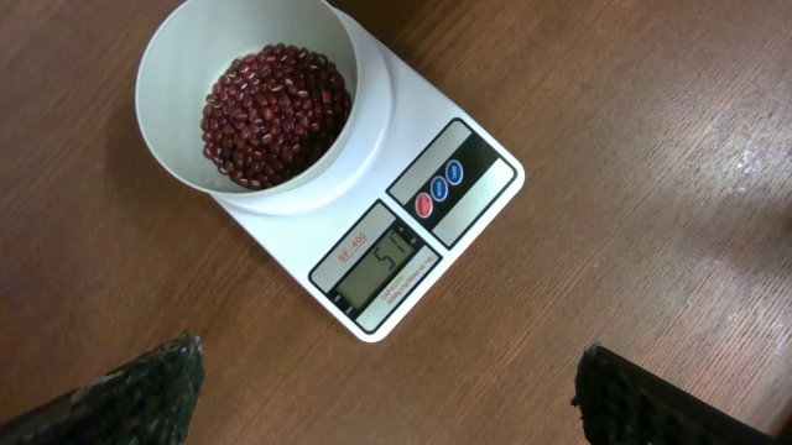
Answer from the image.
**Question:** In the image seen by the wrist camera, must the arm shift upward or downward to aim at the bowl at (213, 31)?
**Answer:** up

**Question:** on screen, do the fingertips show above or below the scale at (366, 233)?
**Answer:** below

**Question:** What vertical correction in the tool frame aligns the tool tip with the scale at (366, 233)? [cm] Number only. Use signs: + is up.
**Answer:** -4.5

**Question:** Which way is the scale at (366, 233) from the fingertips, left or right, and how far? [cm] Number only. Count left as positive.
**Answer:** +1.8

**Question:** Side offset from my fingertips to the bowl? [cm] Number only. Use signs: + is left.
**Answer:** +10.6

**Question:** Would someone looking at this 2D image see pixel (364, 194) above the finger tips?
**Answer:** yes

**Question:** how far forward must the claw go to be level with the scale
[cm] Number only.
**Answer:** 15.5

